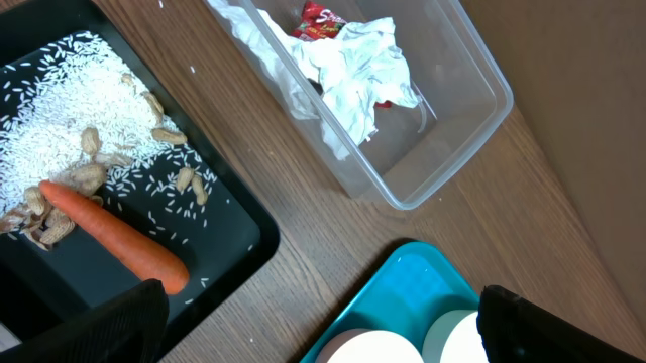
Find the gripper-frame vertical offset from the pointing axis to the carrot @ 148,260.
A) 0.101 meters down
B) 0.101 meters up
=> A) 0.101 meters down
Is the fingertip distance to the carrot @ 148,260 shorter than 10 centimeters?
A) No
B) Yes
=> A) No
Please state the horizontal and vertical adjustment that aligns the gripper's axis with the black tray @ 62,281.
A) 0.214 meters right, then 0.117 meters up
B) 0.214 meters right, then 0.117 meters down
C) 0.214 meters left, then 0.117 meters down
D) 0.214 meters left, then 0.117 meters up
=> C) 0.214 meters left, then 0.117 meters down
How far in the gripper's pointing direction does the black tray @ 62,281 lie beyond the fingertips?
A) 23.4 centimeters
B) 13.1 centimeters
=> B) 13.1 centimeters
